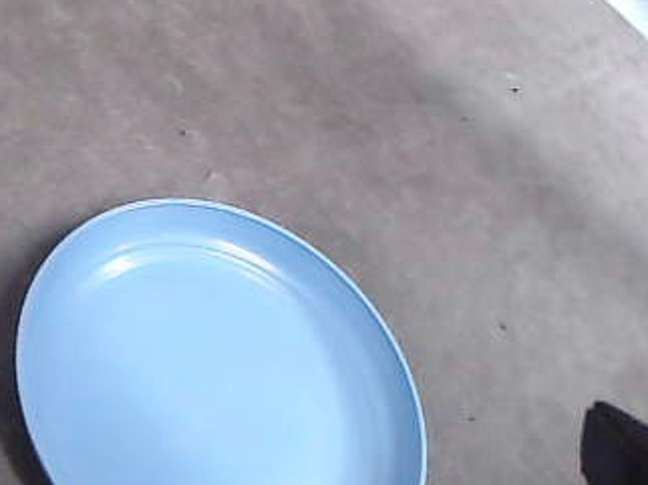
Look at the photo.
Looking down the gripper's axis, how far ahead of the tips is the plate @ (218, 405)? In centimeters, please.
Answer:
26 cm.
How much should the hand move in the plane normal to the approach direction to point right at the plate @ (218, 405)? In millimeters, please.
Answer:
Left 15 mm / down 159 mm.
